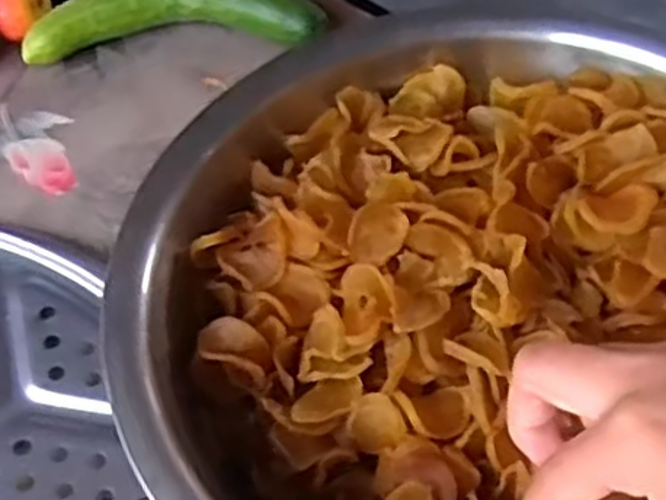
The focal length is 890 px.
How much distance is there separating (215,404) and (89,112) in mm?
253

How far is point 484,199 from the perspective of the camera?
1.268ft

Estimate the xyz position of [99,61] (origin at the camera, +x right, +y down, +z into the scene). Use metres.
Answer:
(-0.147, -0.119, 0.566)

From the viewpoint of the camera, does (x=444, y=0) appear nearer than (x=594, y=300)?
No

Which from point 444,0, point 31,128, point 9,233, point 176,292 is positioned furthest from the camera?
point 444,0

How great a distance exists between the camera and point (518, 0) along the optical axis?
198.4 cm

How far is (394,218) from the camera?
1.232 feet

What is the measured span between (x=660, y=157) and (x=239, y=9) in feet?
0.924

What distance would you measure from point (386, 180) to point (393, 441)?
0.121 meters

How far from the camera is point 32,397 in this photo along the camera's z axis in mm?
414

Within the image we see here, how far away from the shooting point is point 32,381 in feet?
1.377

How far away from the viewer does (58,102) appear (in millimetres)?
547

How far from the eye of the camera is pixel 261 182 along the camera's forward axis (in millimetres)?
409

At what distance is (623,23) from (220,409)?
1898 mm

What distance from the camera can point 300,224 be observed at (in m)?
0.371

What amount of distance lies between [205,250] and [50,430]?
0.113 meters

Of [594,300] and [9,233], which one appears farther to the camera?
[9,233]

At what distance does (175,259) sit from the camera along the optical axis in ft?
1.225

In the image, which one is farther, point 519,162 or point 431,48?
point 431,48

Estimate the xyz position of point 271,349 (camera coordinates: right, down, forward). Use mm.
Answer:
(-25, 40, 355)

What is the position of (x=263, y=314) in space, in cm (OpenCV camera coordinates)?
(-2.8, 2.6, 36.2)

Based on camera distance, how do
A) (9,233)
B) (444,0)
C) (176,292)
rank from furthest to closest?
(444,0), (9,233), (176,292)

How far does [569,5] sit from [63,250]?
177.6cm
